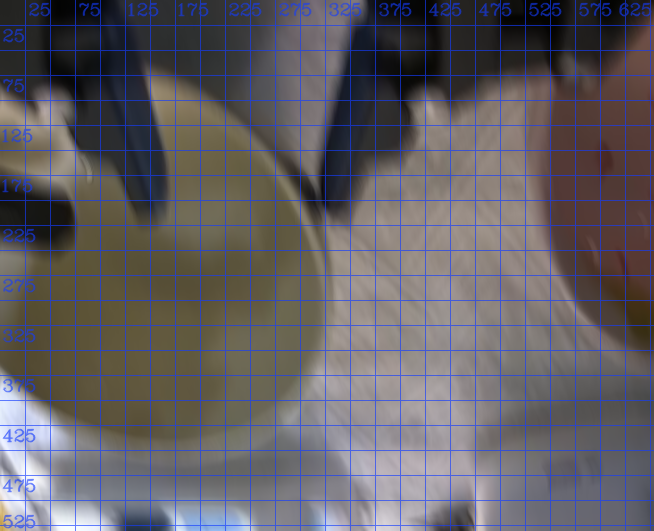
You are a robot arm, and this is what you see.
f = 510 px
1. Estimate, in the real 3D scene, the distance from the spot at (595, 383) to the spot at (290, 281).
13.7cm.
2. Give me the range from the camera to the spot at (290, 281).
15.5cm.
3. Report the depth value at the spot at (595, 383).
19.1cm.
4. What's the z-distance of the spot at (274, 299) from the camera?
16.0cm.
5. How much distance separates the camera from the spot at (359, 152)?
9.6cm.
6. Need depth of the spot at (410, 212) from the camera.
17.1cm.
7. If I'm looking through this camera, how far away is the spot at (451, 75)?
7.7cm.
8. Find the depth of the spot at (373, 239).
17.7cm.
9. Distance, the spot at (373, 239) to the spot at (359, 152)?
8.3cm.
